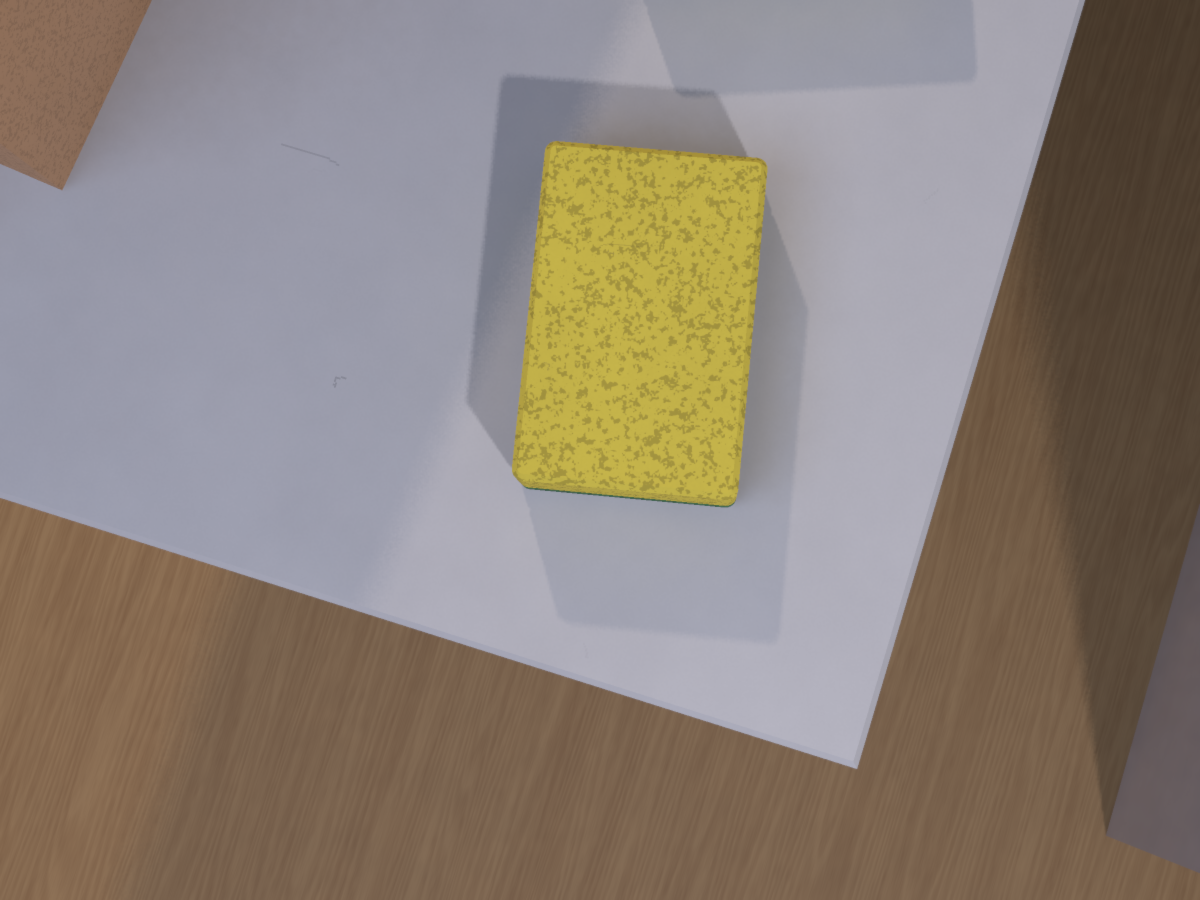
Q: Which is at less depth: the point at (835, 411) or the point at (742, 896)? Return JSON.
A: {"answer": "point at (835, 411)"}
Q: I want to know how far the point at (799, 724) is from the camera. (Unit: cm) Return JSON.
A: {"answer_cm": 61.9}
Q: depth from camera for the sponge at (640, 324)
(Unit: cm) Return JSON.
A: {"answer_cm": 60.4}
Q: Say how far the point at (835, 411) is from the sponge at (640, 324). (Unit: cm) Return JSON.
A: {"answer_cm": 7.4}
Q: Let me know the depth of the point at (293, 308). (Unit: cm) Return JSON.
A: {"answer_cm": 64.3}
Q: For this image, determine the depth of the point at (650, 124). (Unit: cm) Return JSON.
A: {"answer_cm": 64.4}
